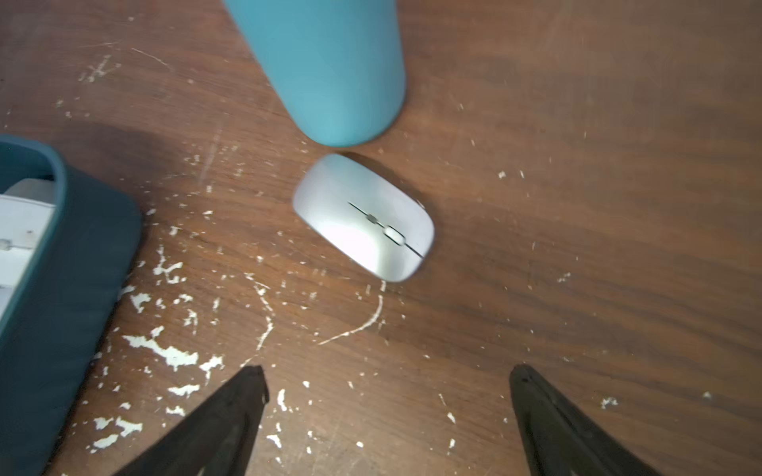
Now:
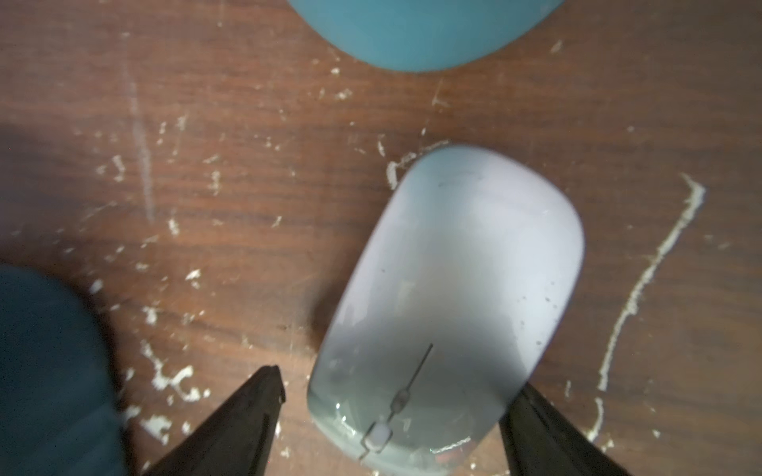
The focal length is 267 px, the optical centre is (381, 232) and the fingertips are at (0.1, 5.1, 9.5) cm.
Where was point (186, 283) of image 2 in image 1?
[202, 216]
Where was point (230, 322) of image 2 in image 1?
[216, 238]
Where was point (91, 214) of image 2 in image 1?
[169, 177]
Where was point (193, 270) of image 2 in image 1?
[209, 210]
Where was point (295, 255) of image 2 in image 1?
[262, 210]
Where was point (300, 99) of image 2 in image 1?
[287, 149]
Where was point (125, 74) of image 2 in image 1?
[218, 126]
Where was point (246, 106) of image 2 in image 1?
[264, 147]
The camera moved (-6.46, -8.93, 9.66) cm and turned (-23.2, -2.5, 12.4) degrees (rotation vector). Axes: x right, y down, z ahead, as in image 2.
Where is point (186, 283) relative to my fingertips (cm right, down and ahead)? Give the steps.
Match in image 1: (202, 216)
Lens distortion: small
Without the rotation = (202, 216) rotated by (23.2, 2.5, -12.4) degrees = (194, 144)
Parallax in y = 144 - 283 = -139 px
Pixels from centre = 144 - 232 = -88 px
Depth = (focal length × move down - pixels from centre × move ahead) / parallax = (267 × (-8.93) - (-88) × 9.66) / (-139) = (-2384.31 - (-850.08)) / (-139) = -1534.23 / (-139) = 11.0 cm
Right of the camera ≈ -8.0 cm
Down from the camera ≈ 1.9 cm
Offset = (right, down, depth) - fingertips = (-8.0, 1.9, 11.0) - (0.1, 5.1, 9.5) = (-8.1, -3.2, 1.5) cm
Is that point where the fingertips would close? no
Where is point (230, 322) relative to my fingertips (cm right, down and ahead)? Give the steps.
Match in image 1: (216, 238)
Lens distortion: small
Without the rotation = (216, 238) rotated by (23.2, 2.5, -12.4) degrees = (218, 163)
Parallax in y = 163 - 322 = -159 px
Pixels from centre = 163 - 232 = -69 px
Depth = (focal length × move down - pixels from centre × move ahead) / parallax = (267 × (-8.93) - (-69) × 9.66) / (-159) = (-2384.31 - (-666.54)) / (-159) = -1717.77 / (-159) = 10.8 cm
Right of the camera ≈ -6.1 cm
Down from the camera ≈ 3.4 cm
Offset = (right, down, depth) - fingertips = (-6.1, 3.4, 10.8) - (0.1, 5.1, 9.5) = (-6.2, -1.7, 1.3) cm
Is that point where the fingertips would close? no
